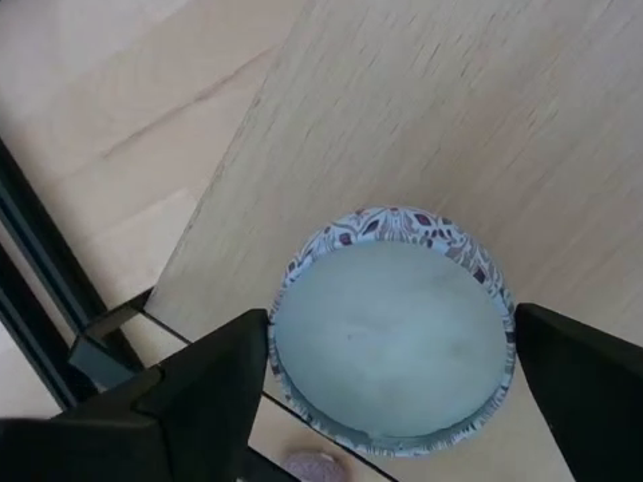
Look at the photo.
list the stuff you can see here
a round patterned tin, two black gripper fingers, a light wood tabletop, a black metal frame, a wooden floor and part of a pinkish-grey rounded thing at the bottom.
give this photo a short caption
round patterned tin between gripper fingers
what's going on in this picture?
two black gripper fingers are on either side of a round tin with a patterned rim and a pale top, above a light wooden surface.
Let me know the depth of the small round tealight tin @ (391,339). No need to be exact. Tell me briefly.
10 centimetres or so.
